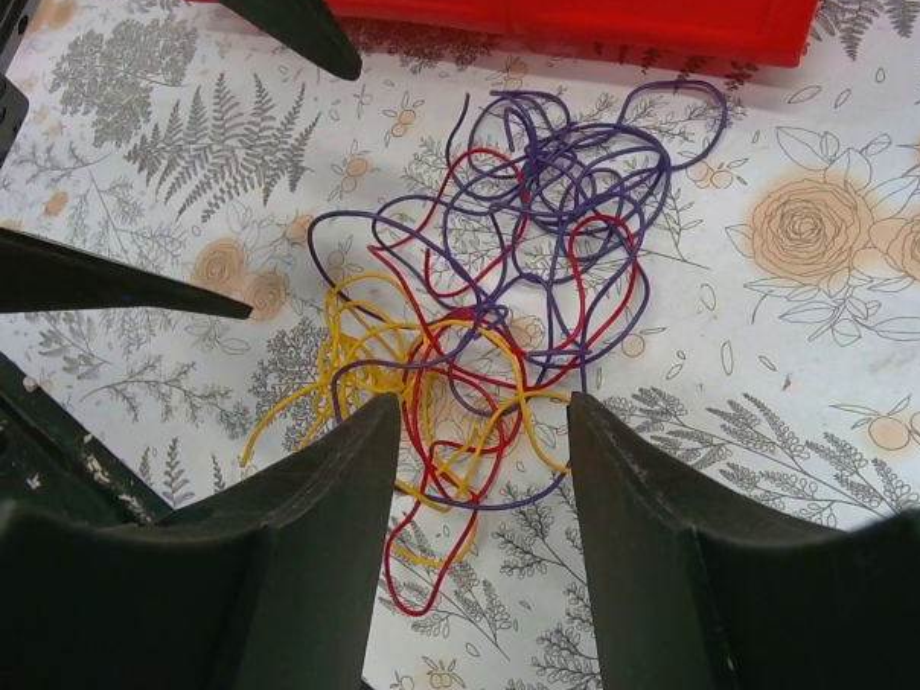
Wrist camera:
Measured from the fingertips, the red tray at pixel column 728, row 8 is 174 millimetres away.
